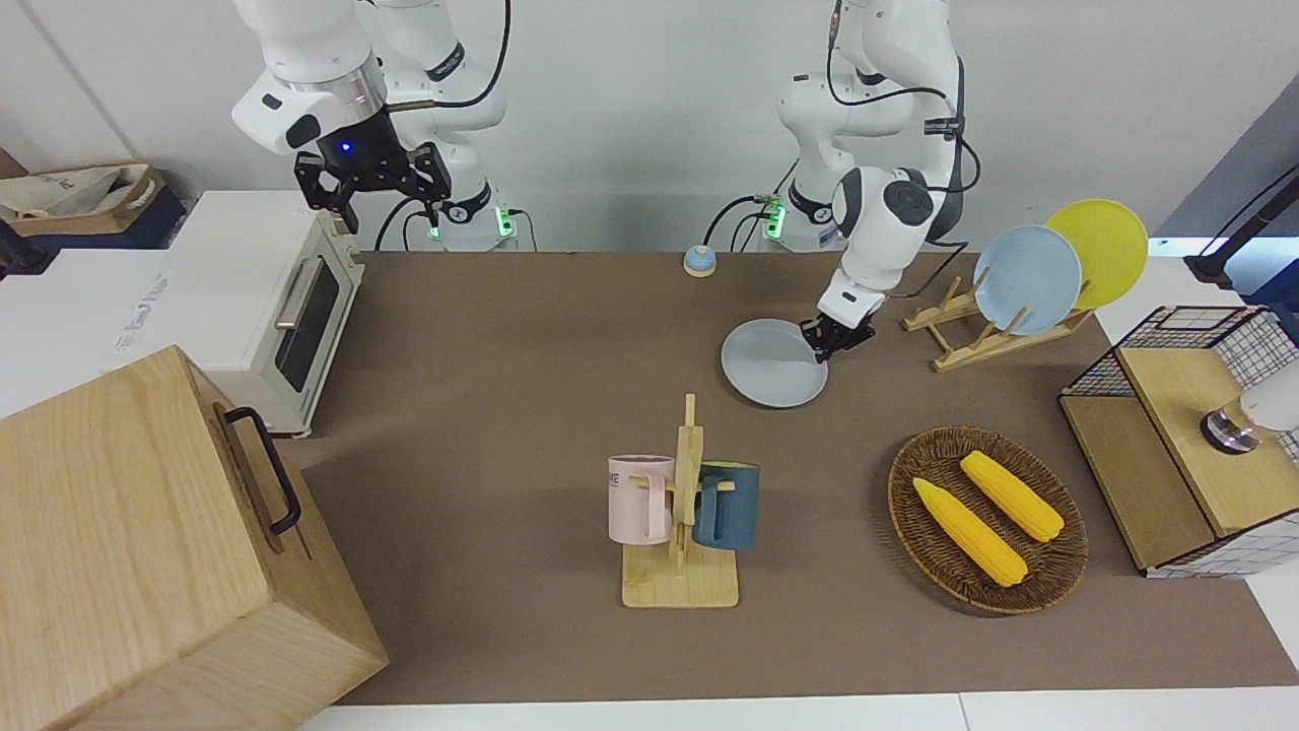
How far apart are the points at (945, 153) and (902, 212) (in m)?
0.164
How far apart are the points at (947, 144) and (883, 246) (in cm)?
19.5
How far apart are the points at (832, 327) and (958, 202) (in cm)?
25.4
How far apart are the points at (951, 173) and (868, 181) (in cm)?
12.7
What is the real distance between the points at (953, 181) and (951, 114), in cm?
9.1
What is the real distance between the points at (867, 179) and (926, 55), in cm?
17.0
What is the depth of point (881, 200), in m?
0.815
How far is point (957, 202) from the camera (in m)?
0.885
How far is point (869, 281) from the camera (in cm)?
88.4
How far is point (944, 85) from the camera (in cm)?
85.2
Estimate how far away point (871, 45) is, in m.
0.854
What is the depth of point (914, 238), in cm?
81.7
